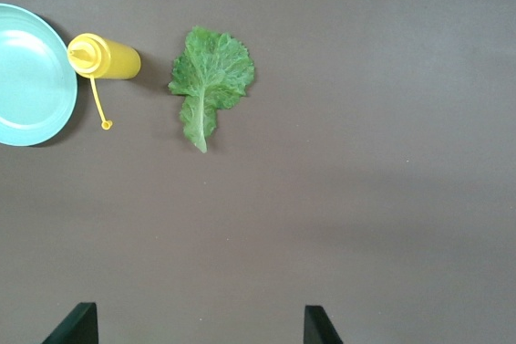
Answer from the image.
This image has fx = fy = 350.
How much do I need to move up or down, in my own frame, to center the gripper on the lettuce? Estimate: 170 mm up.
What's the approach distance from the fingertips to the lettuce? Something like 366 mm.
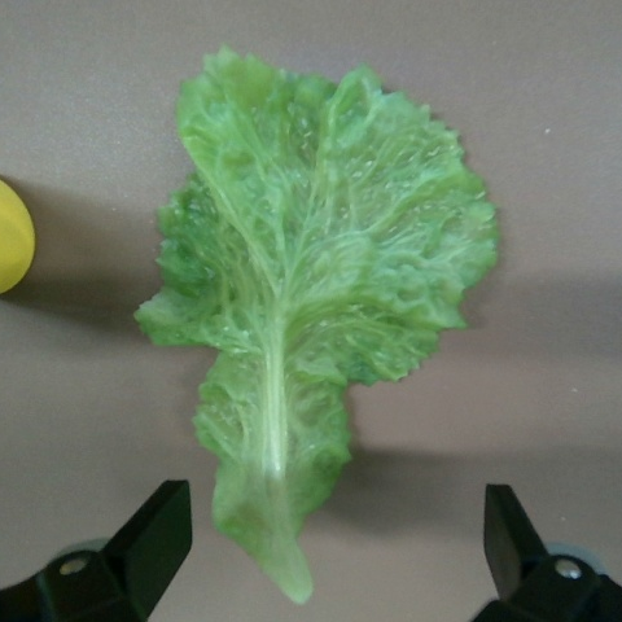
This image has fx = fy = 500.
How much do I need to move up or down, in my own frame, to center the gripper on the leaf at column 314, row 298? Estimate: 64 mm up.
What's the approach distance from the fingertips to the leaf at column 314, row 298? Something like 7 mm.
